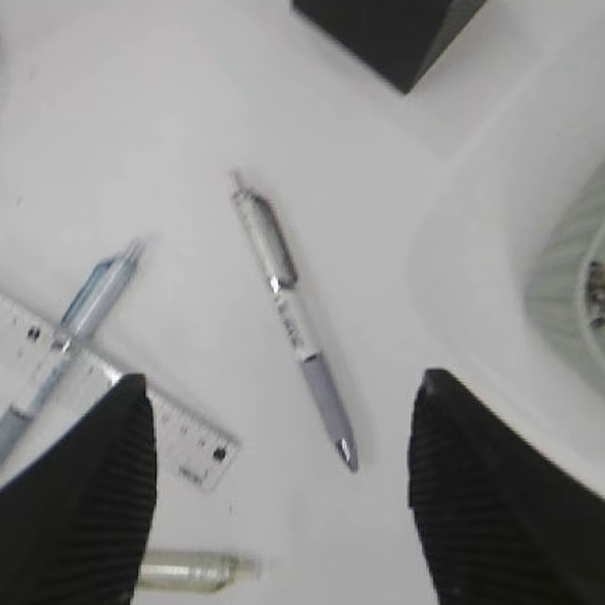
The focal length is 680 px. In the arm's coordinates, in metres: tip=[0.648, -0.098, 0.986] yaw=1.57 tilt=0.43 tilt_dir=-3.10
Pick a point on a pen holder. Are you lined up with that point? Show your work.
Pen holder: pixel (386, 9)
Spot straight below the gripper: (279, 305)
Gap right in the picture ≈ 0.041 m
Gap up in the picture ≈ 0.117 m
Picture right, in the arm's axes = (cos(yaw), sin(yaw)) = (cos(1.57), sin(1.57)) = (0.001, 1.000)
Picture up, in the arm's axes = (-sin(yaw), cos(yaw)) = (-1.000, 0.001)
Move = gap right × picture right + gap up × picture up = 0.041 × (0.001, 1.000) + 0.117 × (-1.000, 0.001) = (-0.117, 0.041) m
Goal = tip + move = (0.648, -0.098) + (-0.117, 0.041) = (0.531, -0.057) m
Length of the move = √((-0.117)² + 0.041²) = 0.124 m
Lined up (within 0.02 m)? 0.124 ≥ 0.02, so no
